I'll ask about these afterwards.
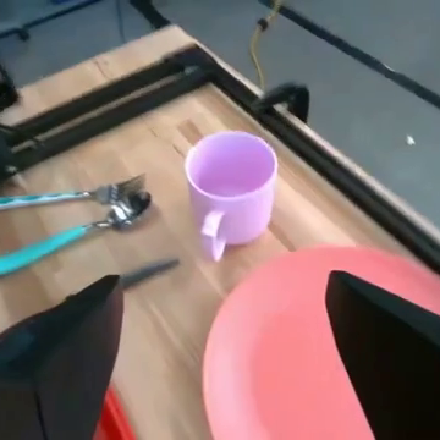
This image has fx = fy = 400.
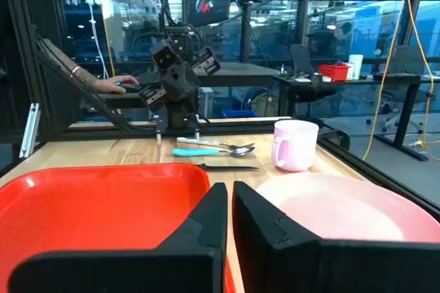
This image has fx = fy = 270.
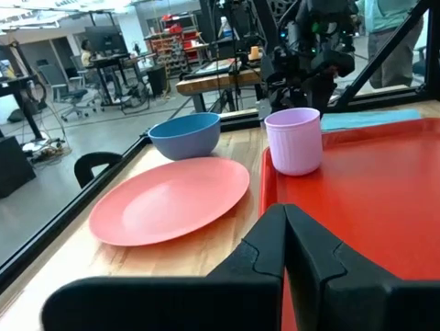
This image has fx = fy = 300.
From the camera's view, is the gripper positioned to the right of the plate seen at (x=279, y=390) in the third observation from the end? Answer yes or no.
No
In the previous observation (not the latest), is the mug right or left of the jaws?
right
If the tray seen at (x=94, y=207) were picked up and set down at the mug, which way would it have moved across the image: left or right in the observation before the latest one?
right
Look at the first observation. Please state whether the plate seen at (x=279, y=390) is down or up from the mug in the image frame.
down
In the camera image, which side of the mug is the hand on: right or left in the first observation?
left
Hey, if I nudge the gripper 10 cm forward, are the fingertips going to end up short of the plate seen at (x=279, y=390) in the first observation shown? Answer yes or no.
Yes
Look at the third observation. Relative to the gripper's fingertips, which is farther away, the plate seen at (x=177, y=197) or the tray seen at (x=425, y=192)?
plate
